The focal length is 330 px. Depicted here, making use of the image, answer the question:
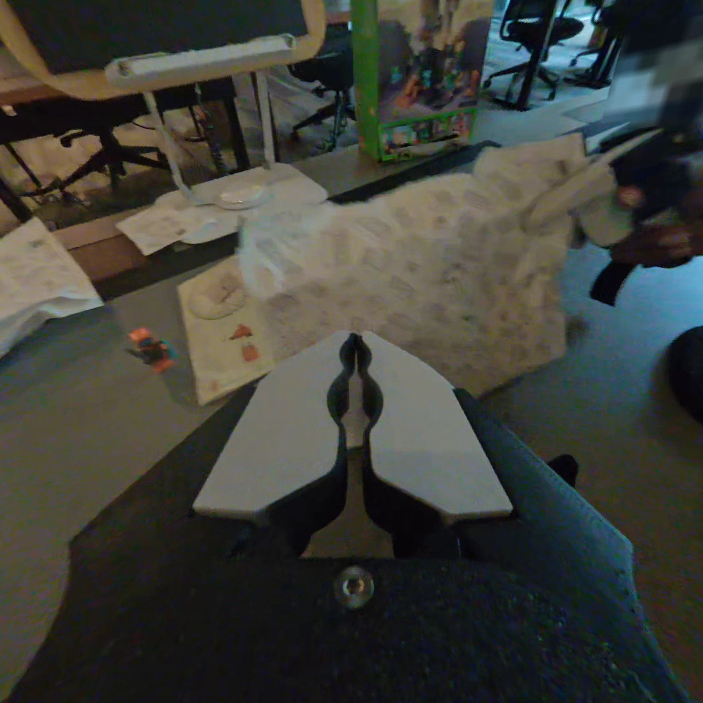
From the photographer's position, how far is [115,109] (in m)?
1.36

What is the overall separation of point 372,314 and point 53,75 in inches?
15.18

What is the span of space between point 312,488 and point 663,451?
0.31 meters

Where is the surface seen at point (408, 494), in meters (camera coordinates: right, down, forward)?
(0.012, 0.029, 0.066)

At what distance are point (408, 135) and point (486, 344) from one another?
47.4cm

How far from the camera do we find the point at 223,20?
373 mm

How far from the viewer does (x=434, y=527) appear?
0.205 feet

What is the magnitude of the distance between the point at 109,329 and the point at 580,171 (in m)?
0.43

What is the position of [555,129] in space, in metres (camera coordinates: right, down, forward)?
(0.476, -0.514, 0.774)

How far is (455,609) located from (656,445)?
30.3cm

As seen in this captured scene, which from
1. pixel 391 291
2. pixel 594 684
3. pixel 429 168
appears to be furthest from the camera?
pixel 429 168

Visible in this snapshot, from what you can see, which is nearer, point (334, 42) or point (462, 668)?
point (462, 668)

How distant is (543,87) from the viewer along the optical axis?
3.18m

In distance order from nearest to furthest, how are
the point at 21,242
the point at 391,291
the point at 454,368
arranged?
the point at 391,291 < the point at 454,368 < the point at 21,242

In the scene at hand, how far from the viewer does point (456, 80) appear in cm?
53.9

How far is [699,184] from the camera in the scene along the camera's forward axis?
0.23 m

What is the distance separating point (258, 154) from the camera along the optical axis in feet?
7.82

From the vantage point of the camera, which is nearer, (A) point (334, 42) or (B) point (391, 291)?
(B) point (391, 291)

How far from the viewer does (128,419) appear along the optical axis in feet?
0.93

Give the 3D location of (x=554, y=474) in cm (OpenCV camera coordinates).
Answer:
(4.4, 2.7, 7.1)

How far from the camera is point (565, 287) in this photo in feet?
1.21

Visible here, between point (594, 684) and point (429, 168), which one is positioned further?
point (429, 168)

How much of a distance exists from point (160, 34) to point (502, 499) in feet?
1.64
